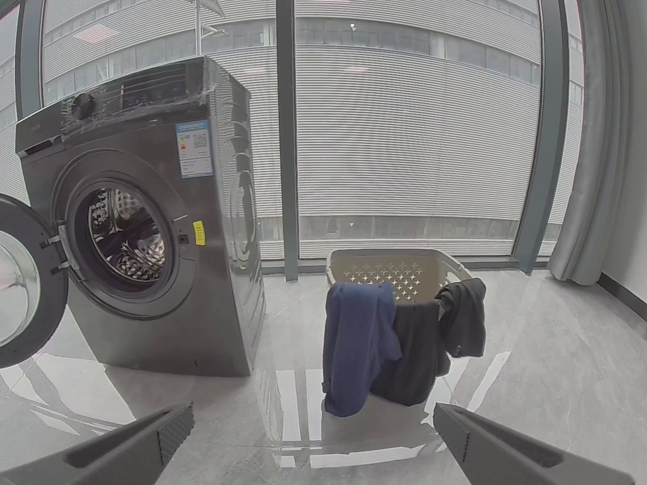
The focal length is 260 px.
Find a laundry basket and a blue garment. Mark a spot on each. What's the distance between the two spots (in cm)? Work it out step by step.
Laundry basket: pixel (417, 274), depth ≈ 81.4 cm
Blue garment: pixel (361, 338), depth ≈ 54.0 cm
Offset in the image plane ≈ 28.3 cm
Depth offset = 81.4 − 54.0 = 27.4 cm
Total distance = √(offset in the image plane² + depth offset²) = √(28.3² + 27.4²) = 39.4 cm
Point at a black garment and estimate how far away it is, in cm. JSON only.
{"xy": [427, 338], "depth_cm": 57.7}
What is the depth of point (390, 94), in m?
1.06
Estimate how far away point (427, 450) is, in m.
0.55
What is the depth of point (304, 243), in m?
1.42
